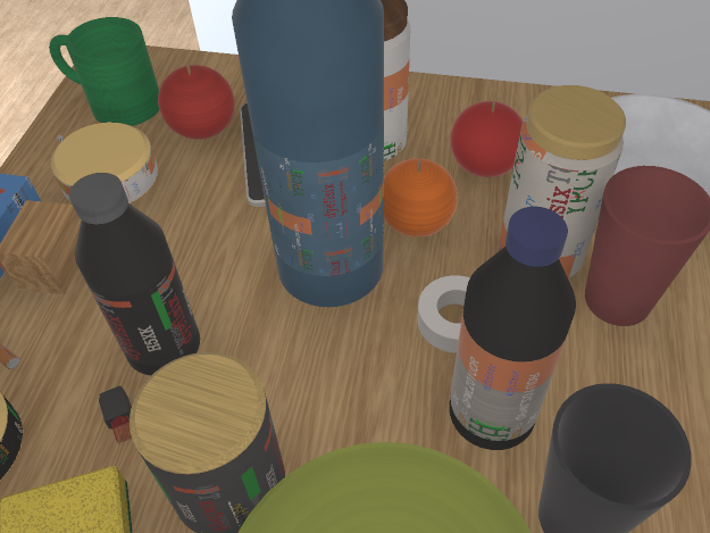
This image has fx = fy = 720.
From the lens, the can at (107, 156) is about 64 centimetres away.
The range from the camera to the cup at (612, 464) is 44 centimetres.
The range from the camera to pixel (278, 532) is 44 centimetres.
The camera is separated from the block at (41, 247) by 56 centimetres.
From where the picture was taken, pixel (186, 525) is about 46 centimetres away.
The scene depth at the mug at (110, 77) is 67 centimetres.
Of pixel (88, 277) and pixel (642, 313), the lower depth value goes to pixel (88, 277).
Measured from the camera, pixel (235, 72) is 77 centimetres away.
